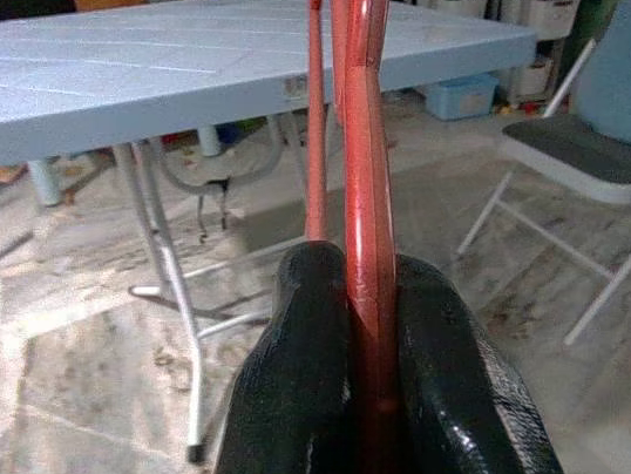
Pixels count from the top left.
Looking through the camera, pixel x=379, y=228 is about 3.2in away.
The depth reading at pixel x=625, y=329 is 42.9in.
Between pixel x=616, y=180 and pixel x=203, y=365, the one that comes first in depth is pixel x=616, y=180.
